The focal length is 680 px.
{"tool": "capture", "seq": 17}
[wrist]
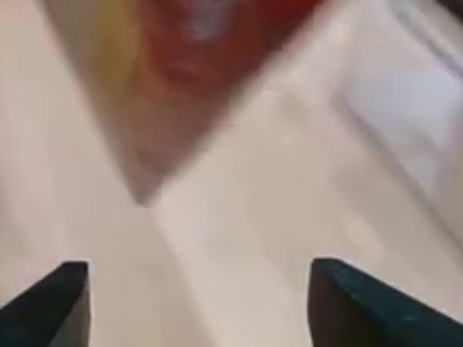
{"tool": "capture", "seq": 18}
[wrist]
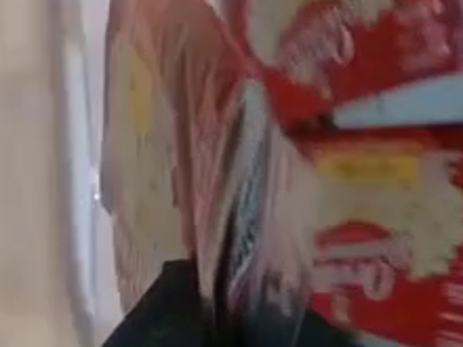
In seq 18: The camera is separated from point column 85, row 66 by 39.1cm.
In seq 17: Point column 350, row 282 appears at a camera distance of 9.7cm.
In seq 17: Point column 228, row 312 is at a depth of 31.7cm.
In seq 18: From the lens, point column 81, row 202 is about 38.0cm away.
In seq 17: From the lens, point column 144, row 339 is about 29.7cm away.
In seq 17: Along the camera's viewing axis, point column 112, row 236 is 33.5cm out.
